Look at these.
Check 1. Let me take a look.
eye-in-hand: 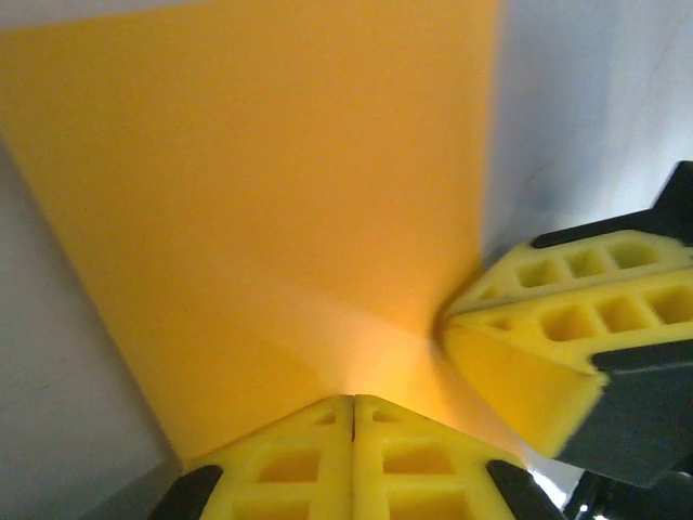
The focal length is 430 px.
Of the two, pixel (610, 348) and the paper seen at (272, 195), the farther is pixel (610, 348).
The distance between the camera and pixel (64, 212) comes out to 2.0 in.
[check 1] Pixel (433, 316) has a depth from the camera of 4.7 in.
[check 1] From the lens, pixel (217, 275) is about 2.7 in away.
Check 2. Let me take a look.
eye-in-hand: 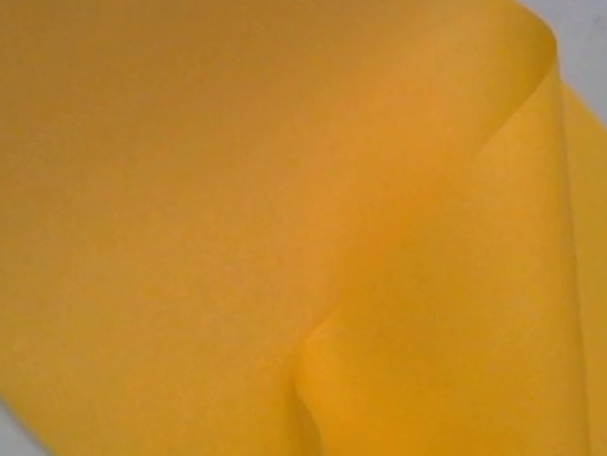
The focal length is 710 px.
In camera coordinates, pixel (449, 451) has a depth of 4.1 in.
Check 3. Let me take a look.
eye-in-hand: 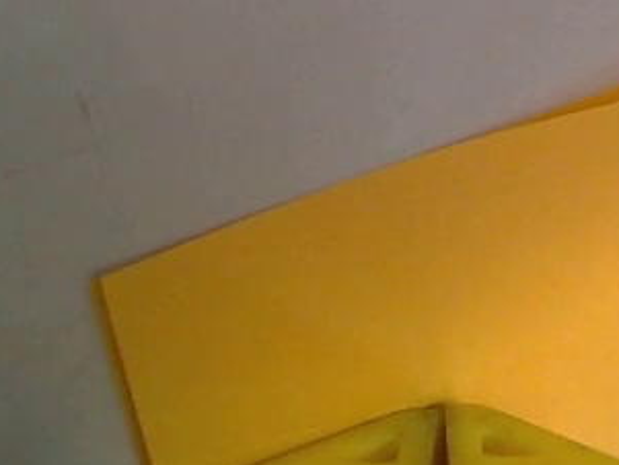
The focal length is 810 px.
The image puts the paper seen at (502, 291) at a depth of 3.6 in.
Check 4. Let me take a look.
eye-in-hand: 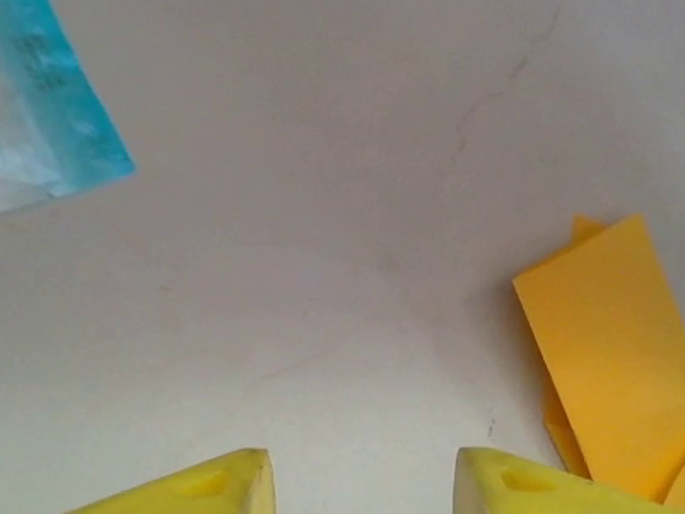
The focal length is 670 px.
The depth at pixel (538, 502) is 2.9 in.
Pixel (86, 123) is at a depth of 8.9 in.
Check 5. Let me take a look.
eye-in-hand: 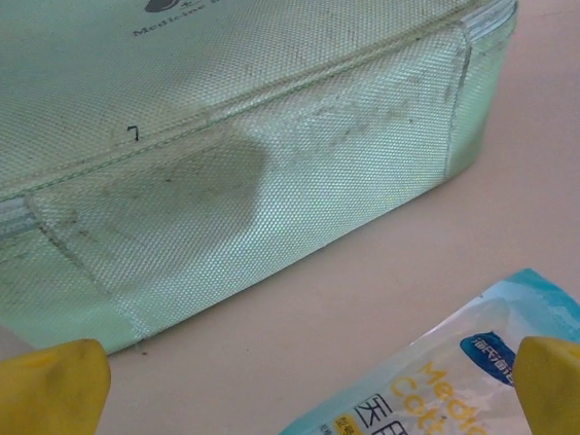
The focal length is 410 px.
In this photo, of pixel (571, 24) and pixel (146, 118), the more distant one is pixel (571, 24).
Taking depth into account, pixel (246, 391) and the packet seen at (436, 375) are 2.7 in apart.
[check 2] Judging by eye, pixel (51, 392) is 3.7 in from the camera.
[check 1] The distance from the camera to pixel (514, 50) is 4.6 in.
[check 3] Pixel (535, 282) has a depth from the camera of 3.6 in.
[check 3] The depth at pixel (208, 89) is 2.5 in.
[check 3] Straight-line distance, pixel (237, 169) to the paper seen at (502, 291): 1.5 in.
